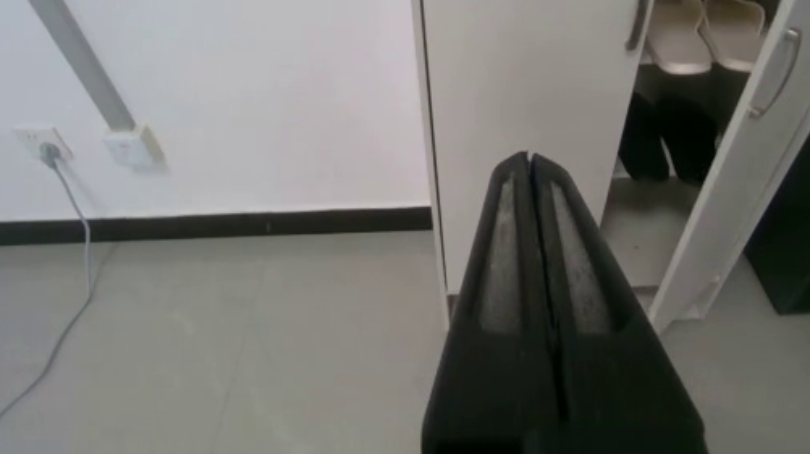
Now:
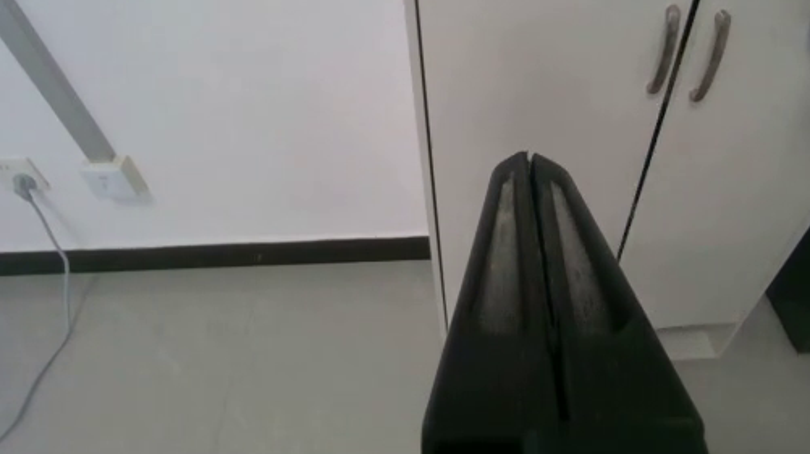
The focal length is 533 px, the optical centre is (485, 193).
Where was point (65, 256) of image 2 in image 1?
[87, 224]
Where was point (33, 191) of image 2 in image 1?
[57, 160]
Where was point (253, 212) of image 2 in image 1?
[263, 182]
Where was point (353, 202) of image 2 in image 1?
[358, 172]
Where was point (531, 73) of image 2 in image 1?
[520, 30]
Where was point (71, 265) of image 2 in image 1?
[92, 234]
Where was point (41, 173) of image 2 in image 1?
[65, 142]
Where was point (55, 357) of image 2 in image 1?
[78, 318]
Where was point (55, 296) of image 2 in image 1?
[77, 263]
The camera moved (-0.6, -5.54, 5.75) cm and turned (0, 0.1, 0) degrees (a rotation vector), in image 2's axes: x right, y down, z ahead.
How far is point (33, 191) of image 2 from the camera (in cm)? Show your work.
Same point in image 1: (57, 160)
Lens distortion: small
Without the rotation = (57, 160) rotated by (0, -0.1, 0) degrees = (55, 160)
Shift in y = 160 - 191 = -31 px
Pixels from centre = 160 - 193 = -33 px
Depth = (focal length * move down - pixels from centre * move ahead) / shift = (533 * (-5.54) - (-33) * 5.75) / (-31) = (-2952.82 - (-189.75)) / (-31) = -2763.07 / (-31) = 89.1 cm
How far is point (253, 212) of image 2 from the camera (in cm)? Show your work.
Same point in image 1: (263, 182)
Lens distortion: small
Without the rotation = (263, 182) rotated by (0, -0.1, 0) degrees = (262, 182)
Shift in y = 182 - 212 = -30 px
Pixels from centre = 182 - 193 = -11 px
Depth = (focal length * move down - pixels from centre * move ahead) / shift = (533 * (-5.54) - (-11) * 5.75) / (-30) = (-2952.82 - (-63.25)) / (-30) = -2889.57 / (-30) = 96.3 cm
